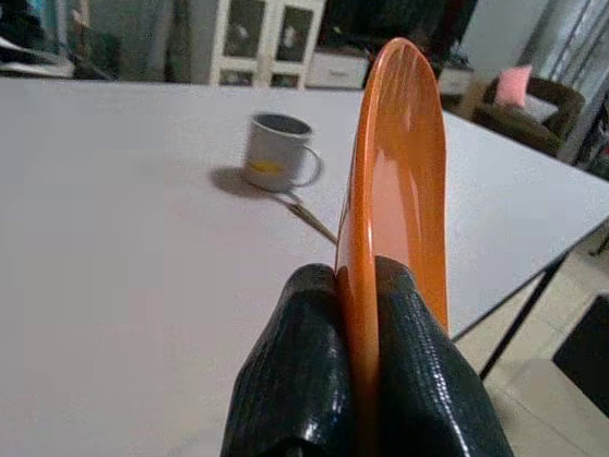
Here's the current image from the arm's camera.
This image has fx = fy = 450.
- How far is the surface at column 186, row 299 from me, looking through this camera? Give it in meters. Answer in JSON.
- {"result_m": 0.357}
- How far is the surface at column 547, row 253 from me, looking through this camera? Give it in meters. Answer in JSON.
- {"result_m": 0.603}
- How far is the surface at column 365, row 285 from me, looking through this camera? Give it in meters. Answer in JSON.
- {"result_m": 0.068}
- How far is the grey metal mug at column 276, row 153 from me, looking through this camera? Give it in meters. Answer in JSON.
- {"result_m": 0.536}
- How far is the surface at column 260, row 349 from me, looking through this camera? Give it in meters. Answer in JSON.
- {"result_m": 0.066}
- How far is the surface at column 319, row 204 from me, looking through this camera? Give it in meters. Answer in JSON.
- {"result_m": 0.564}
